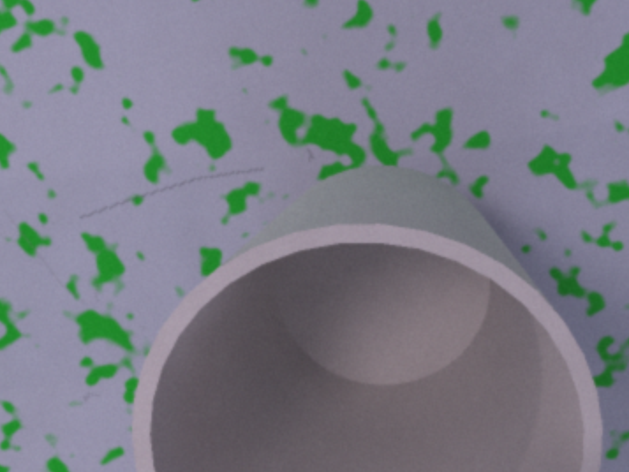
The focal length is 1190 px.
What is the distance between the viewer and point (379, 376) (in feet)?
0.89

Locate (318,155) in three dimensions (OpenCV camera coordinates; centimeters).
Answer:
(0.1, -1.7, 26.1)

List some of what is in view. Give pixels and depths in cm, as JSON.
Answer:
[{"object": "cup", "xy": [363, 397], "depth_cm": 26.8}]

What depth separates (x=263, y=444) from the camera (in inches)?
9.32

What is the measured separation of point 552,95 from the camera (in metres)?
0.25

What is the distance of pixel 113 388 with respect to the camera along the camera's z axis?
0.929 feet

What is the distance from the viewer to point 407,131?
0.26 meters

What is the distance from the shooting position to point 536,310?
18.3 centimetres

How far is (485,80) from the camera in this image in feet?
0.83

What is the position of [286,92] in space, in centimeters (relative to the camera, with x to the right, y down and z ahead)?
(-0.6, -3.0, 25.8)

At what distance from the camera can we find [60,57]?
26.0cm
